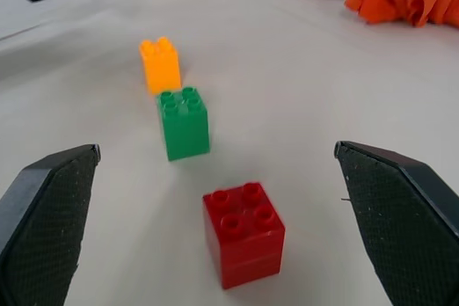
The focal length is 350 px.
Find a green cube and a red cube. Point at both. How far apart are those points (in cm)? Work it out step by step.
Green cube: at (182, 109), depth: about 23.4 cm
Red cube: at (244, 228), depth: about 15.2 cm
Gap across the image: about 6.4 cm
Depth gap = 23.4 - 15.2 = 8.2 cm
Straight-line distance = sqrt(gap across the image^2 + depth gap^2) = sqrt(6.4^2 + 8.2^2) = 10.4 cm
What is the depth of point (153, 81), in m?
0.311
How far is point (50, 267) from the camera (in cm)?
6.8
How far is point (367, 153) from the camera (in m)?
0.086
